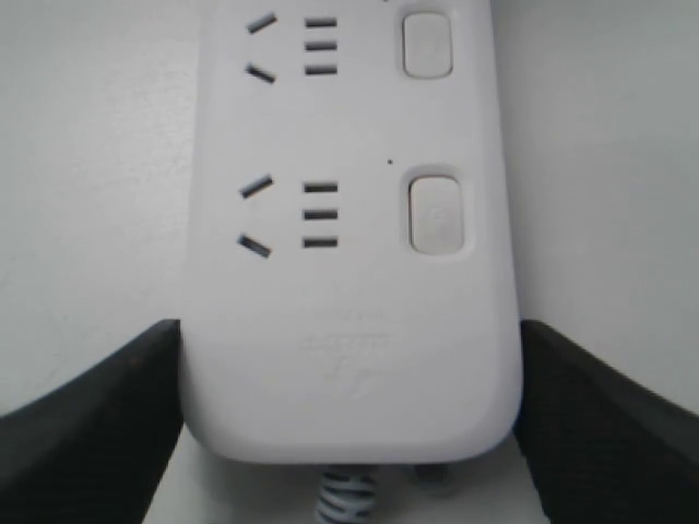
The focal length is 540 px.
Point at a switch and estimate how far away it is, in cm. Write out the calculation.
Position in the image: (437, 214)
Edge pixels: (436, 175), (436, 254)
Size in pixels = 254 − 175 = 79 px
True size ≈ 1.7 cm
Depth = focal length × true size / size in pixels = 540 × 1.7 / 79 = 11.6 cm
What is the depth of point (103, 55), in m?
0.163
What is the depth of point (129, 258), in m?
0.147
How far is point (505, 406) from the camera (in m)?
0.080
